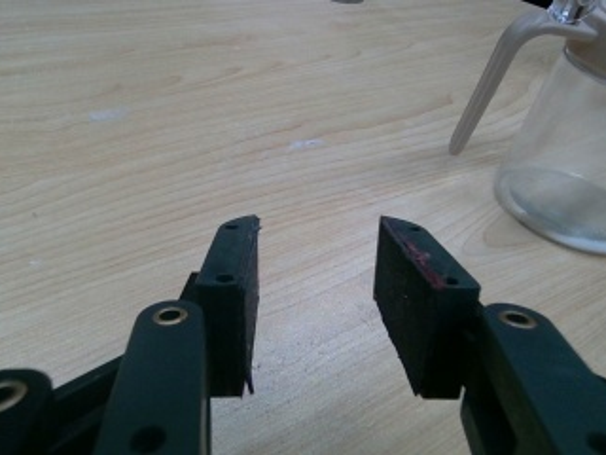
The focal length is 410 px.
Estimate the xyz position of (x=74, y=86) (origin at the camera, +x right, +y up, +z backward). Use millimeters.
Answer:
(-157, 97, -272)

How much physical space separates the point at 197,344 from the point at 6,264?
5.69 inches

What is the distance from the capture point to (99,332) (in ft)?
0.473

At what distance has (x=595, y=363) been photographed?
16.1 centimetres

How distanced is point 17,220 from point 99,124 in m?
0.088

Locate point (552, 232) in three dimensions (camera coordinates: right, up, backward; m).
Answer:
(0.122, -0.002, -0.208)

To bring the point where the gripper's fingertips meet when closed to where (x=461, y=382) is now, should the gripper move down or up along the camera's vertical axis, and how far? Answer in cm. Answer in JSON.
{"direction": "down", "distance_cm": 2.2}

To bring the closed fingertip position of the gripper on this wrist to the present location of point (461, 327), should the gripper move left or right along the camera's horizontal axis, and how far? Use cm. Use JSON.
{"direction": "right", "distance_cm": 2.6}

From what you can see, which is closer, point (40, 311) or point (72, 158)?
point (40, 311)

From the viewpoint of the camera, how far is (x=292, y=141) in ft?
0.822

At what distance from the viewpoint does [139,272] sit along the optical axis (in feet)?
0.545

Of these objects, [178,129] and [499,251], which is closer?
[499,251]

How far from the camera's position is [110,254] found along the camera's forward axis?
0.171 metres

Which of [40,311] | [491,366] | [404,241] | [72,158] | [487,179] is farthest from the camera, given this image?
[487,179]

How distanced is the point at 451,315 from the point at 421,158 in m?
0.191

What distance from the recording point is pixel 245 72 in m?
0.315

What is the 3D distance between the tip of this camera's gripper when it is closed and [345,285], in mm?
64

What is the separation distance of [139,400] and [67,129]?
0.763 ft

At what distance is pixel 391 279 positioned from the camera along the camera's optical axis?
0.098 metres

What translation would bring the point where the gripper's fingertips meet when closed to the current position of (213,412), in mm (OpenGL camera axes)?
(-32, -51, -16)

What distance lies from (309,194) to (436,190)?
0.071m

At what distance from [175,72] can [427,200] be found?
20.6 cm

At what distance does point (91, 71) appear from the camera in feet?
0.956

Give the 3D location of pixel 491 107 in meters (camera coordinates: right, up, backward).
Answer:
(0.141, 0.090, -0.316)

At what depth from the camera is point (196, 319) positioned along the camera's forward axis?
0.068m

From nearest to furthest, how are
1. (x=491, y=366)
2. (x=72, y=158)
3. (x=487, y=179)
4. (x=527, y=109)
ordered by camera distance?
(x=491, y=366)
(x=72, y=158)
(x=487, y=179)
(x=527, y=109)

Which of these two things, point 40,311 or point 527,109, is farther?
point 527,109
